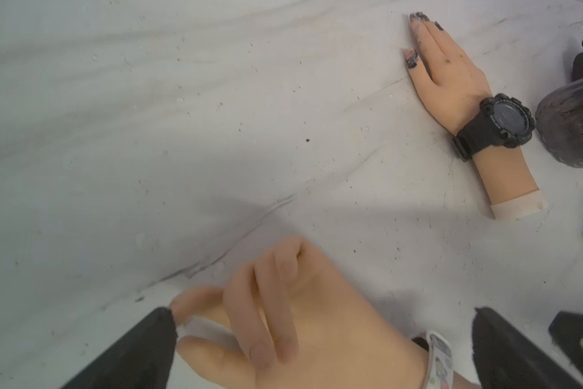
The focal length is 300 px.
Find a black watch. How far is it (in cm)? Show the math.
Position in the image: (501, 125)
Edge pixels: (482, 100), (498, 146)
Apparent size = √((498 - 482)² + (146 - 100)²) = 49 px
Physical size ≈ 4.6 cm
Distance = focal length · physical size / apparent size = 300 · 4.6 / 49 = 28.2 cm
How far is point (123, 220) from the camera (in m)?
0.21
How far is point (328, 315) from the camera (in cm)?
18.5
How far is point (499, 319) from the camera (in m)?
0.09
